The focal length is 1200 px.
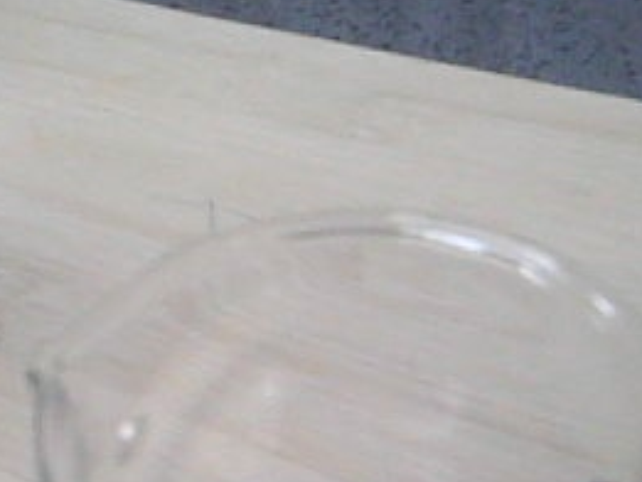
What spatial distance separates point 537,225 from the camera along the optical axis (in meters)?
0.212

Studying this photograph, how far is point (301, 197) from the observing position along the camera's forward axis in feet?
0.722

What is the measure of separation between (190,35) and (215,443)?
13.7cm

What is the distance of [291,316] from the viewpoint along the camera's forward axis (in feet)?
0.613

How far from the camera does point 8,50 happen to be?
269 millimetres

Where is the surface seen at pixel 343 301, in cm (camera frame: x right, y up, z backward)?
(0.3, -0.9, -18.8)

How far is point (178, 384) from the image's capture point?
171 mm

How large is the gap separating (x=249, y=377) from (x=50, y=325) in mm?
39

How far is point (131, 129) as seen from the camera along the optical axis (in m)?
0.241

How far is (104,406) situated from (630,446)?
0.070m

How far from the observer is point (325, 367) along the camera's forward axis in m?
0.172

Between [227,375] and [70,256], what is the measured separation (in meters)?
0.048

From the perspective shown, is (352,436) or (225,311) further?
(225,311)

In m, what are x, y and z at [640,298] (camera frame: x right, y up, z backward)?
(0.050, -0.009, -0.196)

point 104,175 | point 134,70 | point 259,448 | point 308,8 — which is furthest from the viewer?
point 308,8

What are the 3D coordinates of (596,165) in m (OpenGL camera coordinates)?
(0.051, 0.014, -0.227)

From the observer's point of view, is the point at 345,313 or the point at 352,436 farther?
the point at 345,313

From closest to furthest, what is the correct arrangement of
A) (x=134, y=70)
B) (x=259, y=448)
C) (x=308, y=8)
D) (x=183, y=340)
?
(x=259, y=448) → (x=183, y=340) → (x=134, y=70) → (x=308, y=8)

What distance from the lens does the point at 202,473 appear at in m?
0.154

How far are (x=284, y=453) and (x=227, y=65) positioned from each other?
0.123 meters

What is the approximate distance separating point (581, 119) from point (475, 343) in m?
0.080

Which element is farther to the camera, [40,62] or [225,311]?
[40,62]

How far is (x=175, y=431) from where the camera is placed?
0.522 ft
